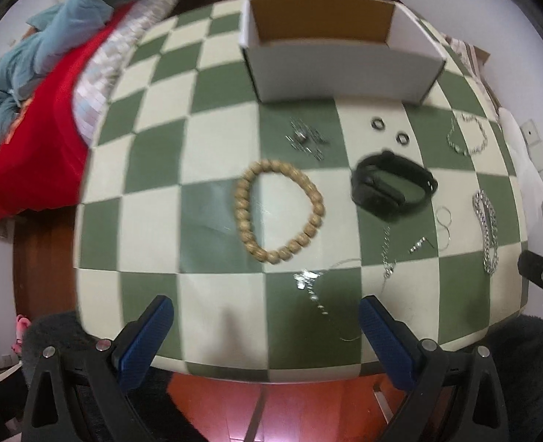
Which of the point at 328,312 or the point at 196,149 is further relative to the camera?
the point at 196,149

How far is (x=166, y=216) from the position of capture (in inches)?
7.68

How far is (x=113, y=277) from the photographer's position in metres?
0.191

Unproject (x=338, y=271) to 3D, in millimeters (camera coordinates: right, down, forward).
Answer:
(52, 39, 168)

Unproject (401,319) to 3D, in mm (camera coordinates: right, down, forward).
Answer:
(109, 80, 153)

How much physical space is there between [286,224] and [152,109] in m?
0.217

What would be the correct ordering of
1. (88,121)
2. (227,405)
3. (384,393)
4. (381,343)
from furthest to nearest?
(227,405) > (384,393) > (88,121) > (381,343)

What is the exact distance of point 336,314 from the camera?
0.531 feet

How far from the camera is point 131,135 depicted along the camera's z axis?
0.733 feet

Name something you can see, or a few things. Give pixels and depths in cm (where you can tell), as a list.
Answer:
- open white cardboard box [337, 65]: 15.4 cm
- green-and-cream checkered table [152, 157]: 21.1 cm
- black wristband [392, 188]: 14.3 cm
- wooden bead bracelet [280, 211]
- heavy silver chain [486, 231]

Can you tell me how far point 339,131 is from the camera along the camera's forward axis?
0.190 metres

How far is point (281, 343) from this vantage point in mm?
162

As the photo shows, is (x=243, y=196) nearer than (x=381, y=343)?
No

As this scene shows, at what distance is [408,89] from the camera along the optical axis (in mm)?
168

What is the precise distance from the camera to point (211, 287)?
0.583 feet

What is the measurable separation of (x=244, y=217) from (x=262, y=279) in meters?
0.051

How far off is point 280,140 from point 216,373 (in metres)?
0.217

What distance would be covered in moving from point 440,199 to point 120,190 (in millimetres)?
327
